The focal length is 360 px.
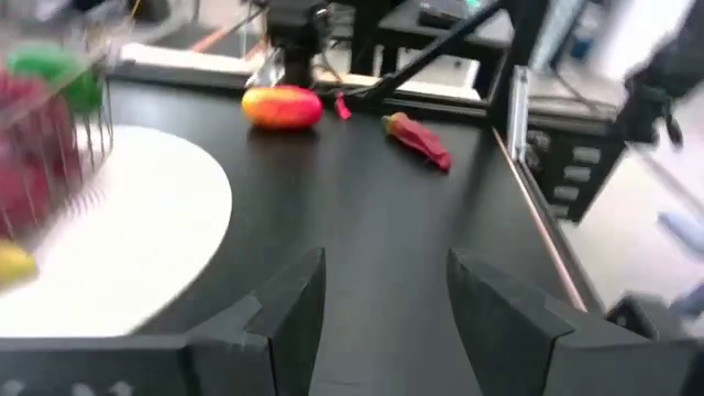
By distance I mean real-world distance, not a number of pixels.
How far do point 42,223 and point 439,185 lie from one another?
1.405ft

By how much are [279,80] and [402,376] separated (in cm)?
51.4

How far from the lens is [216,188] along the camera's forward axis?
405 mm

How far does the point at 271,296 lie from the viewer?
0.073m

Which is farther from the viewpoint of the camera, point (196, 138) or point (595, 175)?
point (595, 175)

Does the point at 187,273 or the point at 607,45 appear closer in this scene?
the point at 187,273

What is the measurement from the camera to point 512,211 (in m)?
0.430

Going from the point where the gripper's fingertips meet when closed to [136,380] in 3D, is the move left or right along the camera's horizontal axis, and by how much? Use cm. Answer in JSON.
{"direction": "left", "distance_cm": 3.2}

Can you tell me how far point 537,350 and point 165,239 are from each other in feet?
1.142

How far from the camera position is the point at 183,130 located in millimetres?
504

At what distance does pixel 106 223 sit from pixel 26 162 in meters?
0.082

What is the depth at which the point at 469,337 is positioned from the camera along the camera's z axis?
9.0 cm

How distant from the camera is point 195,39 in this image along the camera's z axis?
11.028 ft

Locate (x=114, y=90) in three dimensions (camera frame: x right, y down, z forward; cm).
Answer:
(-39.8, -18.3, 58.3)

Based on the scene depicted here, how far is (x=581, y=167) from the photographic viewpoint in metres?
0.634

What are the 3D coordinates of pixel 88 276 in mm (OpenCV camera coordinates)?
(-224, 63, 295)

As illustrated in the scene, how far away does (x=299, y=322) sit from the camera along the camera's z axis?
0.073 metres

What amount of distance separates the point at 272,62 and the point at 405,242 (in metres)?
0.408

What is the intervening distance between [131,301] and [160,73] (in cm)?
50.3

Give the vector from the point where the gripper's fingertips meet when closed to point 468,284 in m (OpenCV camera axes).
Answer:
(0.018, 0.002, -0.020)

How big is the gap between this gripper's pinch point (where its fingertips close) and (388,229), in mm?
277

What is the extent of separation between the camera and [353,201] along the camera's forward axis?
0.415 m

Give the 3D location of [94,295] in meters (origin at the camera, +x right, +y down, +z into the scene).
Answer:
(-0.209, 0.075, 0.282)

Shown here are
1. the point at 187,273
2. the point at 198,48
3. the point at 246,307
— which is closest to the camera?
the point at 246,307

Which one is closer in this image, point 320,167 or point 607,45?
point 320,167

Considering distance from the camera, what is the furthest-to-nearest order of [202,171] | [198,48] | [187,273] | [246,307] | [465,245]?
[198,48]
[202,171]
[465,245]
[187,273]
[246,307]

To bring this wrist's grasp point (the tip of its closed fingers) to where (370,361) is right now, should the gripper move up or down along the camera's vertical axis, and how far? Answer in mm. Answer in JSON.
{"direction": "down", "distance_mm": 100}
